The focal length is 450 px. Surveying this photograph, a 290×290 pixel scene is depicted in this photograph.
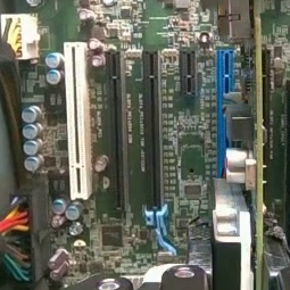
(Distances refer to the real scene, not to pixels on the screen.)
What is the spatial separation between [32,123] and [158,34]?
0.09 metres

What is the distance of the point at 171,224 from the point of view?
0.27 m

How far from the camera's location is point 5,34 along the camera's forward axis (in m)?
0.23

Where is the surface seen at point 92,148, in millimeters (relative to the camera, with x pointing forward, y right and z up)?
(263, -29, -1)

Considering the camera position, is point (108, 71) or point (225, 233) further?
point (108, 71)

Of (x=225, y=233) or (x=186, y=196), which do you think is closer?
(x=225, y=233)

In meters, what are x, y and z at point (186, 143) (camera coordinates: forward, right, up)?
(0.257, 0.024, 0.001)

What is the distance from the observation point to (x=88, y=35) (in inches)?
9.87

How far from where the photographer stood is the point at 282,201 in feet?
0.84

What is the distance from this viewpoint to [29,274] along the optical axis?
0.26 m

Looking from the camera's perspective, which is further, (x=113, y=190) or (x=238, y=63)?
(x=113, y=190)

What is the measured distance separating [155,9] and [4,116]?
0.334 feet

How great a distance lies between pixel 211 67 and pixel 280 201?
8.8 centimetres

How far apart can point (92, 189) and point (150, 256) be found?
0.05 metres

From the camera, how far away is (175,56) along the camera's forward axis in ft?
0.81

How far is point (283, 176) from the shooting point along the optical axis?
254mm

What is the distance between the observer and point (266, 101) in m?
0.24
